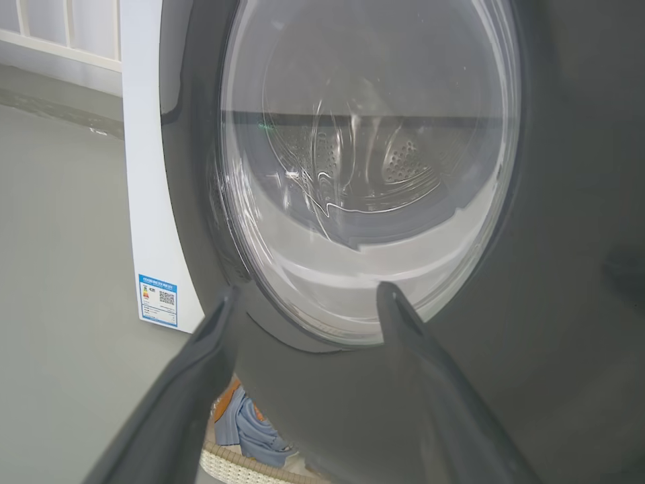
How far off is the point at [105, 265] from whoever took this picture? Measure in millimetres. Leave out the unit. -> 693
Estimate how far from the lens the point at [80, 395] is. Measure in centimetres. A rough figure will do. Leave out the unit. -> 48
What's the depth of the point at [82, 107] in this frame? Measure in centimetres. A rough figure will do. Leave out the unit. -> 109
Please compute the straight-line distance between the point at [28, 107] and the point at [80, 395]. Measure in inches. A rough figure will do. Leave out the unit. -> 43
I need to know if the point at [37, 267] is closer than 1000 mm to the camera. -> Yep
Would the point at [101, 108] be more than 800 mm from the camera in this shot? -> Yep
